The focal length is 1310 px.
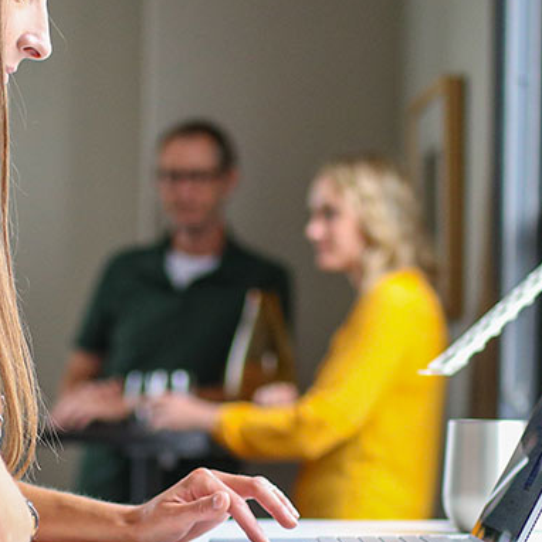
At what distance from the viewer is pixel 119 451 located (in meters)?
3.21

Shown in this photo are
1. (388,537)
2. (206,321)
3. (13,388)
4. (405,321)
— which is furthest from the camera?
(206,321)

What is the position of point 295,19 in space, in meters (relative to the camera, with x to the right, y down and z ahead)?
(0.06, -0.67, 3.56)

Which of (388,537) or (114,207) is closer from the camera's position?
(388,537)

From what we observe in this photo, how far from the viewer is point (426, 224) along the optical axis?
126 inches

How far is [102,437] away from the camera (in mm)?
2659

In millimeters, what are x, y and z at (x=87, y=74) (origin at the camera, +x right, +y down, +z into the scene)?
(-539, -576, 3852)

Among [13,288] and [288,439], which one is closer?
[13,288]

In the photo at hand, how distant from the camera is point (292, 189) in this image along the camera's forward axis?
3546 mm

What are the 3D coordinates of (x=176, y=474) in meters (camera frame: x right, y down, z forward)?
(-0.23, 0.50, 3.17)

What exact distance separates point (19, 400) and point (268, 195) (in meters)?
2.50

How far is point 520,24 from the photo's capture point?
2.65m

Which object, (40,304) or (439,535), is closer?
(439,535)

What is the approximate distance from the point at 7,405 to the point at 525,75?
1.82 metres

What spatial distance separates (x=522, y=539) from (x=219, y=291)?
2.30 metres

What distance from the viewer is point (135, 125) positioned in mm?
3859

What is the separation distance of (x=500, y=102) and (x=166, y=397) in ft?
3.01

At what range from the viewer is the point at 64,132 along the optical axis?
3.83 metres

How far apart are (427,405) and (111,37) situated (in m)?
1.74

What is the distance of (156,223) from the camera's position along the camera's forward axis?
3.57 metres

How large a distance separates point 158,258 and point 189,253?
0.08 metres

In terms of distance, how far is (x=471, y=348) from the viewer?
1.36 metres

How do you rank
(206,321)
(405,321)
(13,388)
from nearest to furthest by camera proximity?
(13,388)
(405,321)
(206,321)
